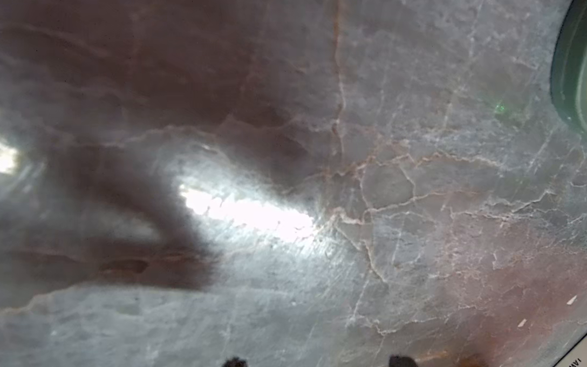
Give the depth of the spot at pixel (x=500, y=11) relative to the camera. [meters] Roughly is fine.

Maybe 0.10 m.

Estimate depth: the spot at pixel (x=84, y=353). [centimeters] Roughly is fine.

The depth is 10 cm.

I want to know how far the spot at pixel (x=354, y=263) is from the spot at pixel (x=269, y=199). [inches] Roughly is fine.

Close to 2 in.

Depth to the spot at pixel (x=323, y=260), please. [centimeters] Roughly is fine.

It's roughly 12 cm from the lens.

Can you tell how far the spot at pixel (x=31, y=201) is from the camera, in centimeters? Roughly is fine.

8 cm.

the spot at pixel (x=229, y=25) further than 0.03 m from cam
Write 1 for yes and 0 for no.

1

